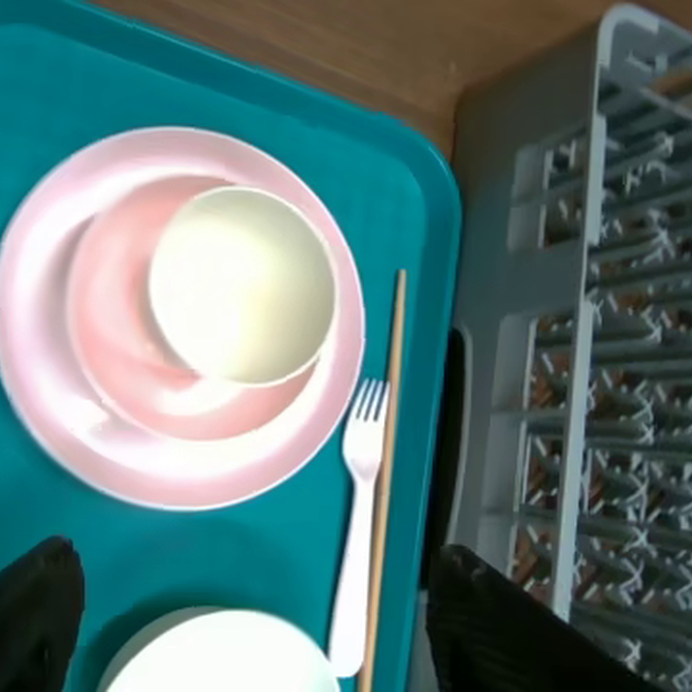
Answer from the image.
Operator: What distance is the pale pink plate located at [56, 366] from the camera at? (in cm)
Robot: 29.1
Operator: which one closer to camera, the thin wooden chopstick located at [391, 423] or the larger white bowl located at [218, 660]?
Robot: larger white bowl
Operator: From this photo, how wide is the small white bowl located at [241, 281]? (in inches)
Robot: 3.0
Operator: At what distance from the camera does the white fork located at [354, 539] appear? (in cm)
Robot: 34.2
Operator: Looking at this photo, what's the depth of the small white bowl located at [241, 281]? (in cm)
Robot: 25.9
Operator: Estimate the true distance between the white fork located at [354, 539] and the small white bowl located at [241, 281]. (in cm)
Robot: 16.7
